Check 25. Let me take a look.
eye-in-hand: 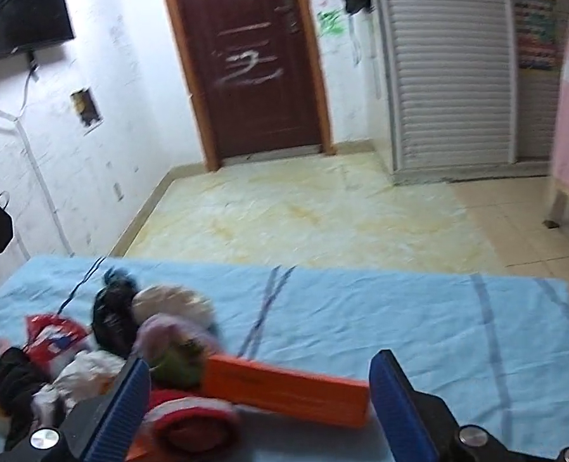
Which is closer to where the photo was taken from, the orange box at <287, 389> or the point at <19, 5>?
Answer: The orange box at <287, 389>
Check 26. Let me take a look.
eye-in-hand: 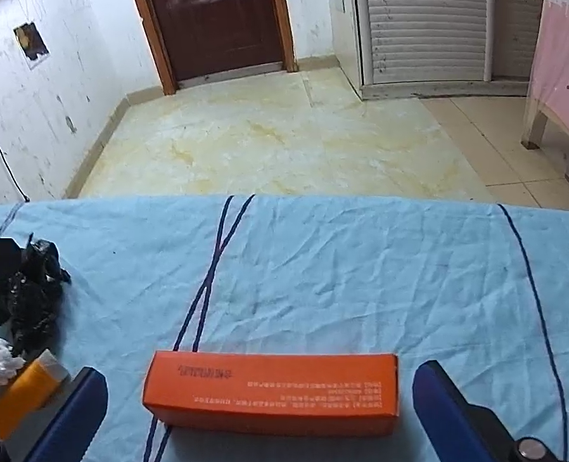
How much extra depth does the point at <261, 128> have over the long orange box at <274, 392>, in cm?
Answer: About 176.0 cm
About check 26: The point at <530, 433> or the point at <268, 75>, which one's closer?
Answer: The point at <530, 433>
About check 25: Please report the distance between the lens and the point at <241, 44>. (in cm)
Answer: About 234.4 cm
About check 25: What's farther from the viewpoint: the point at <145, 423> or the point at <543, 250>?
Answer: The point at <543, 250>
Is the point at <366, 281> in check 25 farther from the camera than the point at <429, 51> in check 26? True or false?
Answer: False
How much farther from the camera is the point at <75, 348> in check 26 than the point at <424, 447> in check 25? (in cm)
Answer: 10.1 cm
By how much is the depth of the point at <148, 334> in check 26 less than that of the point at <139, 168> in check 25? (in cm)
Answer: 208.0 cm
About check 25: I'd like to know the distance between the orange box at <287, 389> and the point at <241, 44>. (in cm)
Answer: About 253.8 cm
